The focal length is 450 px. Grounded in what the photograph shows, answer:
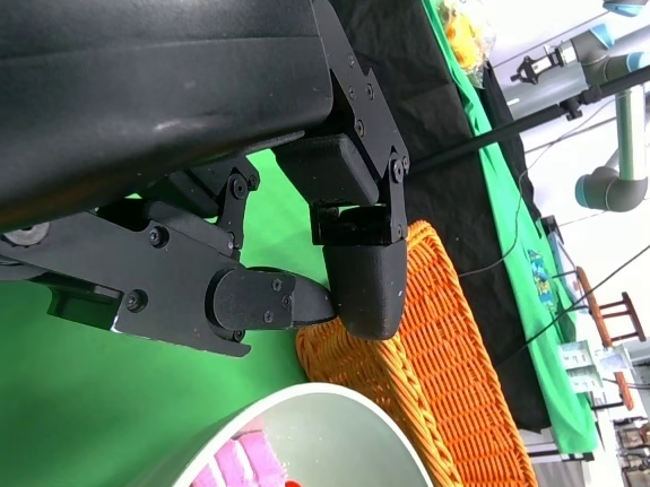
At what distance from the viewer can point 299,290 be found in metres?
0.128

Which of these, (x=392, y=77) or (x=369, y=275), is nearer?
(x=369, y=275)

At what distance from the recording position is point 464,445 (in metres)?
0.424

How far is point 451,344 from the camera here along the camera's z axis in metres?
0.432

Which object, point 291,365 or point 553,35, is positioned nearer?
point 291,365

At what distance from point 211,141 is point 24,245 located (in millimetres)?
32

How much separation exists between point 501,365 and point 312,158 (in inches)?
35.76

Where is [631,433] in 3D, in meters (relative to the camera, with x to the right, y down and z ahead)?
(3.066, 1.904, 4.289)

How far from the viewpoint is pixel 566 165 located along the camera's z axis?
1.781 m

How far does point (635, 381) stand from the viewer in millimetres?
1284

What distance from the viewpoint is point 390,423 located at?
0.681 ft

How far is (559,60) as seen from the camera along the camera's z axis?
4.144 feet

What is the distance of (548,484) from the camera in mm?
1015

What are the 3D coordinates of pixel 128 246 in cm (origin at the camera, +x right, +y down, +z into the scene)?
(-3.6, 0.1, 8.3)

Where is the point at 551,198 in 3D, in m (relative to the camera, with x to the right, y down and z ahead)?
(0.959, -0.192, 1.843)

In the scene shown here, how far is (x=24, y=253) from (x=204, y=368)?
0.652 ft

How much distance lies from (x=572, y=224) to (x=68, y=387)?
2026 mm

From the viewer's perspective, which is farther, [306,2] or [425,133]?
[425,133]

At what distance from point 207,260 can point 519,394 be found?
95.8cm

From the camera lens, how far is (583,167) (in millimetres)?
1761

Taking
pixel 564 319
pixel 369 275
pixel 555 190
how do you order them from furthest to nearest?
pixel 555 190, pixel 564 319, pixel 369 275

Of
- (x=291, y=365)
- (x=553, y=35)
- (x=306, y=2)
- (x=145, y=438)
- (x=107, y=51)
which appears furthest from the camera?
(x=553, y=35)

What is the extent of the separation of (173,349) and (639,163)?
4.728 ft
